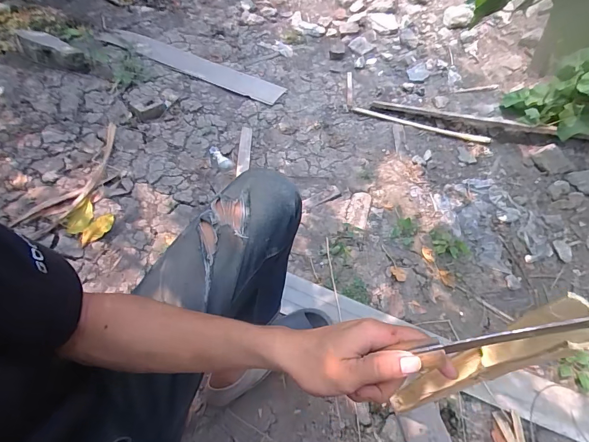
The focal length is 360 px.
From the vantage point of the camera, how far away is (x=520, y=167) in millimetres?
1237

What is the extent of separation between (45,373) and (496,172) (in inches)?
52.07

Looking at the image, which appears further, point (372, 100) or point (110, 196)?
point (372, 100)

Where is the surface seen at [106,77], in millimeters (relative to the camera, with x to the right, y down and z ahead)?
(-691, -526, 1325)

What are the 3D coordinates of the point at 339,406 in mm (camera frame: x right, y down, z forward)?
(104, 424, 827)

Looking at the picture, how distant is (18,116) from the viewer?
1.17 meters

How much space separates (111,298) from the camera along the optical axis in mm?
403

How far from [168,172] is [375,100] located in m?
0.82

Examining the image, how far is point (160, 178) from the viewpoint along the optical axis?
1.12m

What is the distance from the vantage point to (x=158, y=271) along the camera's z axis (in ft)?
1.68

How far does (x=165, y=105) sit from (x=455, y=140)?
103.8cm

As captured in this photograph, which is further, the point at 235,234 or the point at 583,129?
the point at 583,129

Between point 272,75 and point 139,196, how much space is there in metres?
0.72

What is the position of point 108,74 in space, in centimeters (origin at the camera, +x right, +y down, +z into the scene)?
(-68.9, -54.1, 133.6)

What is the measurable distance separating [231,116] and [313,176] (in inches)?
15.00

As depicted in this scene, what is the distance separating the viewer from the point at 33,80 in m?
1.27

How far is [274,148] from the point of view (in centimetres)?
124.0

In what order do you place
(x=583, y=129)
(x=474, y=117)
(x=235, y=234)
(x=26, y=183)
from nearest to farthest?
(x=235, y=234) < (x=26, y=183) < (x=583, y=129) < (x=474, y=117)

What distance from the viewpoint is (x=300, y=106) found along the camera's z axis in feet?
4.48

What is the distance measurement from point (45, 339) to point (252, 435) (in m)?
0.56

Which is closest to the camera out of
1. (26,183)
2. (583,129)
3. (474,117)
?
(26,183)

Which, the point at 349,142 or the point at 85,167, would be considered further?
the point at 349,142

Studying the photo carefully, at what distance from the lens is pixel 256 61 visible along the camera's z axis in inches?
58.38
